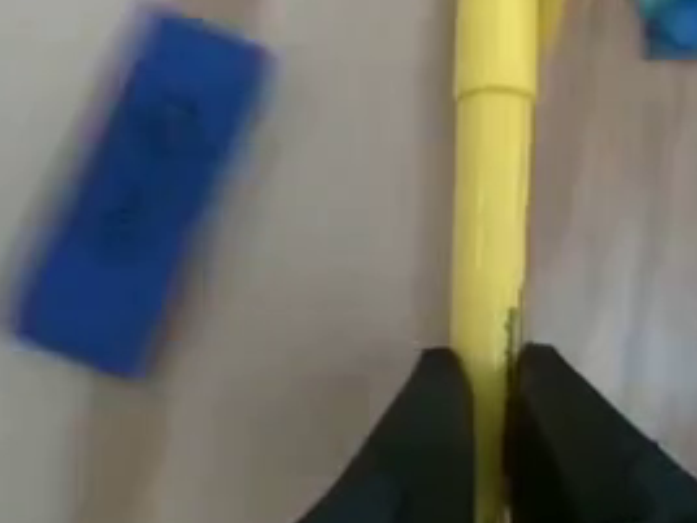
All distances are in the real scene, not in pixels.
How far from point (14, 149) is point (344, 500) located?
77 mm

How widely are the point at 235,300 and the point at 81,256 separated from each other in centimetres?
2.1

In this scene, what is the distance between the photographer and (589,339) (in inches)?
4.60

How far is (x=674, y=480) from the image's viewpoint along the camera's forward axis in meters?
0.07

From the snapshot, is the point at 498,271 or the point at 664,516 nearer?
the point at 664,516

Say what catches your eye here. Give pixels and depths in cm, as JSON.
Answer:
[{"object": "small blue eraser", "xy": [136, 193], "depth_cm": 11.2}, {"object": "yellow marker", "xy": [498, 79], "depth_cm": 10.5}]

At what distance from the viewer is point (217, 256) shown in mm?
117

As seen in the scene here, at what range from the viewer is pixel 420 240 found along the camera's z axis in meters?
0.12

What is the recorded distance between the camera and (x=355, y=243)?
0.386 feet

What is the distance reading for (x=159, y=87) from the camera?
11.3 centimetres

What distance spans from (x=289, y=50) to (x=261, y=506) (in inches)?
2.50

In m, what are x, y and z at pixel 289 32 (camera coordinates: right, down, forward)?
(-0.008, -0.033, 0.121)

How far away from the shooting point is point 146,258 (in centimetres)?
11.1

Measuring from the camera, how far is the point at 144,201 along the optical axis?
0.11 meters

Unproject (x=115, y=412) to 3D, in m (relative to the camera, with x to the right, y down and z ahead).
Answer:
(-0.031, 0.020, 0.115)

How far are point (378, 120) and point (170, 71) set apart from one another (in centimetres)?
3.0
